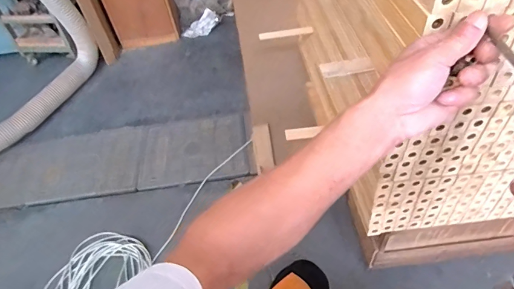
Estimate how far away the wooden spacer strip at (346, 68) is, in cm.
50.2
